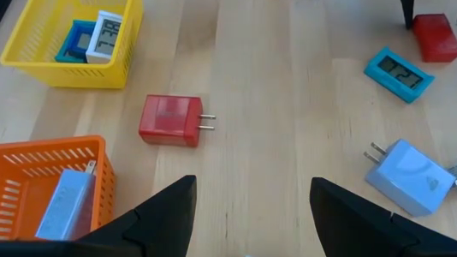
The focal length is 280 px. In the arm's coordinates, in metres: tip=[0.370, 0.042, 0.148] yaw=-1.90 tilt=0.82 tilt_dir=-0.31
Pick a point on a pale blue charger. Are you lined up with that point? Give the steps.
Pale blue charger: at (64, 205)
Going straight down, the gripper lands at: (241, 241)
Error right in the image ≈ -0.140 m
Error up in the image ≈ 0.020 m
Image right, in the arm's axes = (cos(yaw), sin(yaw)) = (cos(-1.90), sin(-1.90)) = (-0.323, -0.946)
Image up, in the arm's axes = (-sin(yaw), cos(yaw)) = (0.946, -0.323)
Move = error right × image right + error up × image up = -0.140 × (-0.323, -0.946) + 0.020 × (0.946, -0.323) = (0.064, 0.126) m
Target = tip + move = (0.370, 0.042) + (0.064, 0.126) = (0.434, 0.168) m
Distance to move = √(0.064² + 0.126²) = 0.141 m
Lined up (within 0.02 m)? 0.141 ≥ 0.02, so no
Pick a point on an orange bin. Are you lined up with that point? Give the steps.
Orange bin: at (32, 188)
Going straight down, the gripper lands at: (241, 241)
Error right in the image ≈ -0.203 m
Error up in the image ≈ 0.046 m
Image right, in the arm's axes = (cos(yaw), sin(yaw)) = (cos(-1.90), sin(-1.90)) = (-0.323, -0.946)
Image up, in the arm's axes = (-sin(yaw), cos(yaw)) = (0.946, -0.323)
Move = error right × image right + error up × image up = -0.203 × (-0.323, -0.946) + 0.046 × (0.946, -0.323) = (0.109, 0.177) m
Target = tip + move = (0.370, 0.042) + (0.109, 0.177) = (0.479, 0.219) m
Distance to move = √(0.109² + 0.177²) = 0.208 m
Lined up (within 0.02 m)? 0.208 ≥ 0.02, so no
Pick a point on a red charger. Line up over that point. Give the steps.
Red charger: at (170, 118)
Going straight down, the gripper lands at: (241, 241)
Error right in the image ≈ -0.068 m
Error up in the image ≈ 0.109 m
Image right, in the arm's axes = (cos(yaw), sin(yaw)) = (cos(-1.90), sin(-1.90)) = (-0.323, -0.946)
Image up, in the arm's axes = (-sin(yaw), cos(yaw)) = (0.946, -0.323)
Move = error right × image right + error up × image up = -0.068 × (-0.323, -0.946) + 0.109 × (0.946, -0.323) = (0.125, 0.029) m
Target = tip + move = (0.370, 0.042) + (0.125, 0.029) = (0.495, 0.071) m
Distance to move = √(0.125² + 0.029²) = 0.128 m
Already lined up (within 0.02 m)? 0.128 ≥ 0.02, so no
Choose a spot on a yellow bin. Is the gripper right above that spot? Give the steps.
Yellow bin: at (71, 36)
Going straight down, the gripper lands at: (241, 241)
Error right in the image ≈ -0.191 m
Error up in the image ≈ 0.216 m
Image right, in the arm's axes = (cos(yaw), sin(yaw)) = (cos(-1.90), sin(-1.90)) = (-0.323, -0.946)
Image up, in the arm's axes = (-sin(yaw), cos(yaw)) = (0.946, -0.323)
Move = error right × image right + error up × image up = -0.191 × (-0.323, -0.946) + 0.216 × (0.946, -0.323) = (0.266, 0.111) m
Target = tip + move = (0.370, 0.042) + (0.266, 0.111) = (0.636, 0.153) m
Distance to move = √(0.266² + 0.111²) = 0.288 m
Lined up (within 0.02 m)? 0.288 ≥ 0.02, so no
